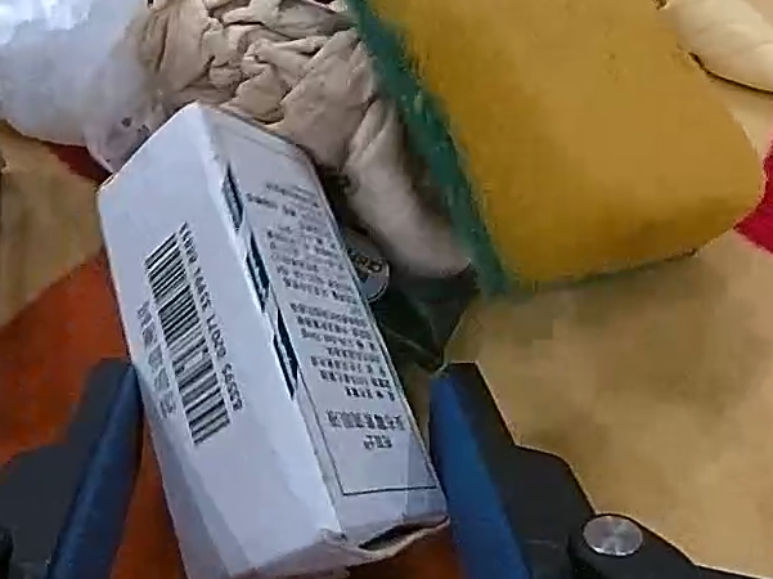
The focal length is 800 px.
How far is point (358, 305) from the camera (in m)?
0.120
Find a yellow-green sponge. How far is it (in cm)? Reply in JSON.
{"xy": [522, 68], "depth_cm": 12.2}
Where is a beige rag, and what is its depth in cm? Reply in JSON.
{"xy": [265, 30], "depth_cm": 15.1}
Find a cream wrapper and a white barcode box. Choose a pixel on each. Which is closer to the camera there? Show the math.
Cream wrapper: at (741, 30), depth ≈ 17.7 cm
White barcode box: at (265, 337), depth ≈ 10.2 cm
Comparison: 10.2 < 17.7
Answer: white barcode box
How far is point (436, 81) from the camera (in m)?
0.127
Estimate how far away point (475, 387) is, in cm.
10.8
